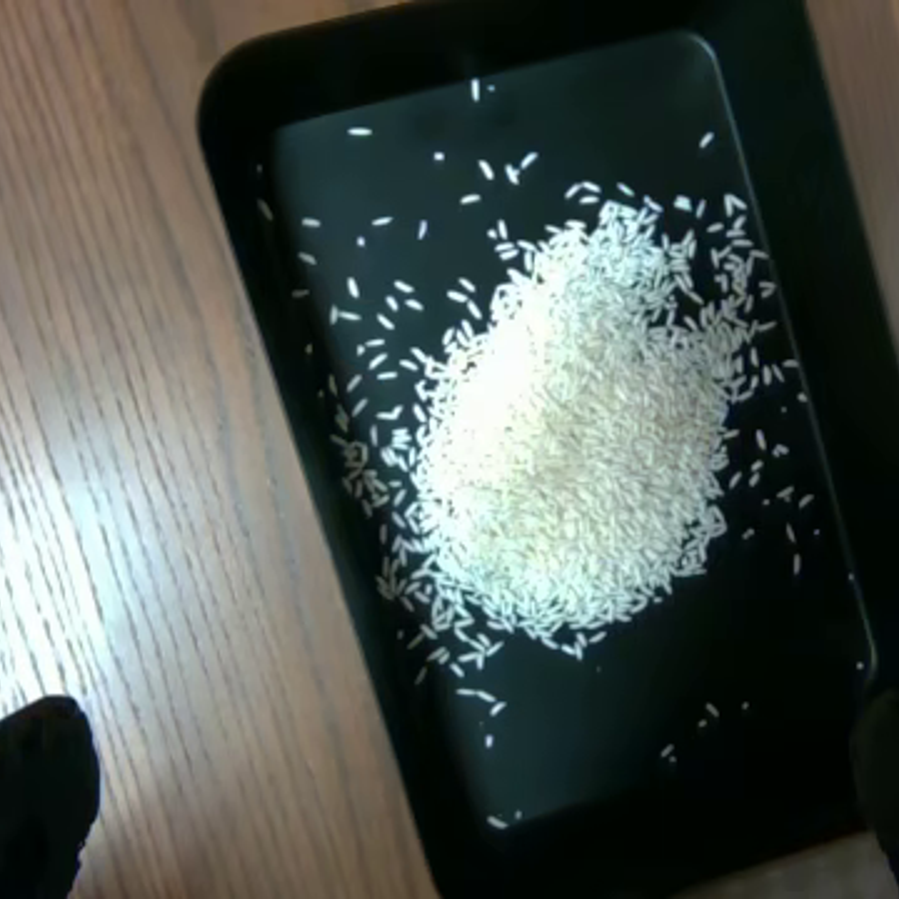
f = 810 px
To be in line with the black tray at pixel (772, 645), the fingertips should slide 4 in right.
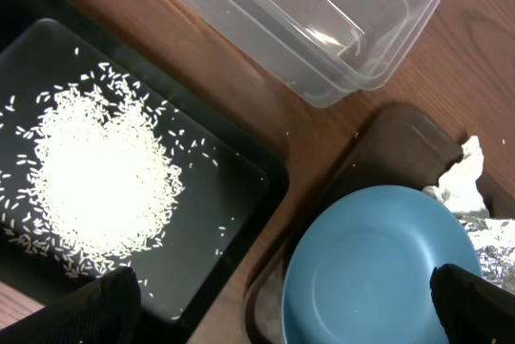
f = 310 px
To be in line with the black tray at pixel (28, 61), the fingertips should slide 8 in left.
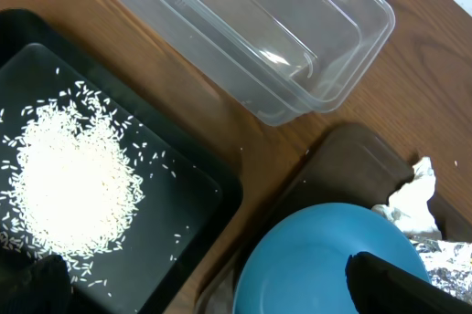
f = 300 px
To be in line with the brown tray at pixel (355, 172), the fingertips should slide 7 in right.
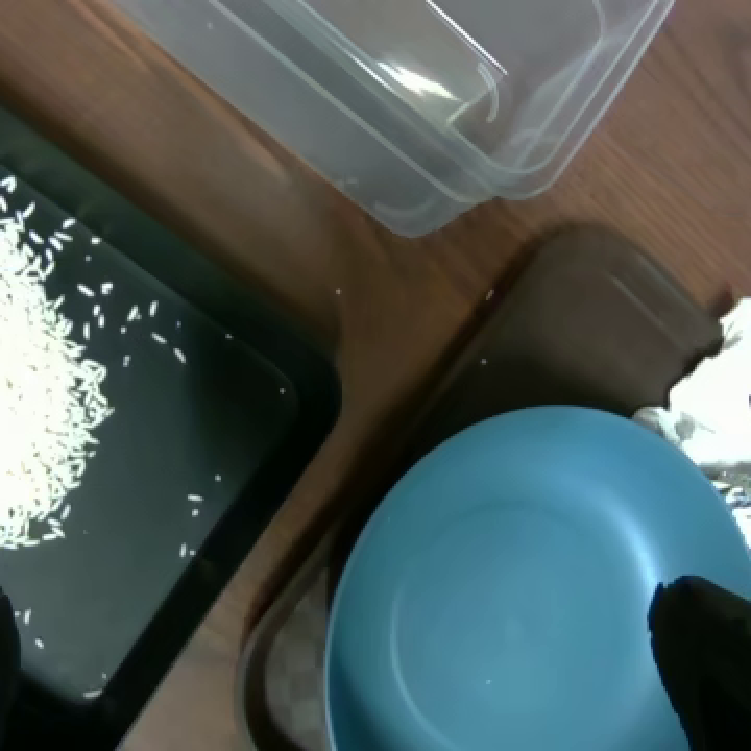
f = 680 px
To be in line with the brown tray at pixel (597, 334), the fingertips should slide 5 in right.
